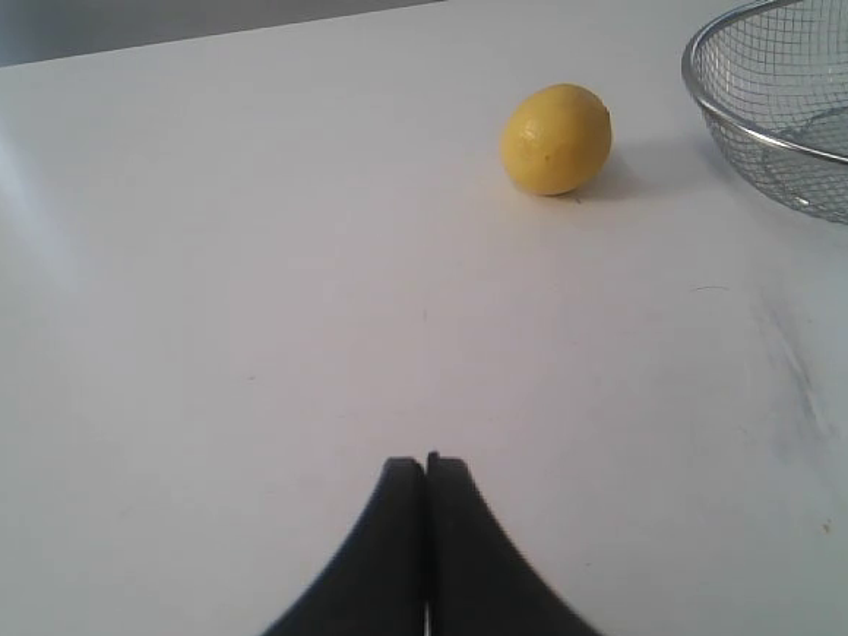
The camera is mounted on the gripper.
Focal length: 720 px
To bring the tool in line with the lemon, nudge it right.
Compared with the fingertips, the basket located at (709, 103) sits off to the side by 15 cm right.
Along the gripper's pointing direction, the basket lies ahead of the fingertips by 28 cm.
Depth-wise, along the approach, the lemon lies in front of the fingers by 28 cm.
